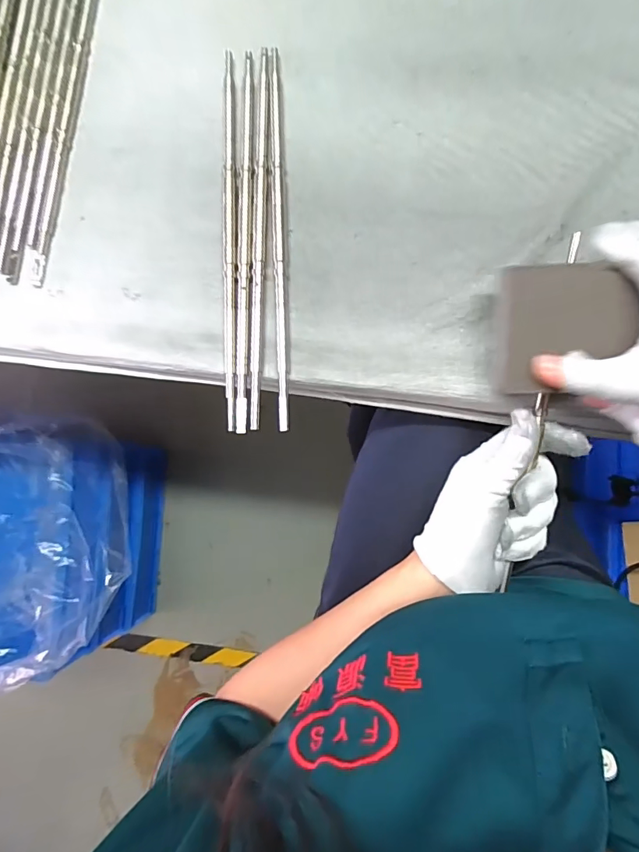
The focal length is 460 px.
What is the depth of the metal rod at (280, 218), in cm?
30.6
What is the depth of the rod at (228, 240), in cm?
30.7
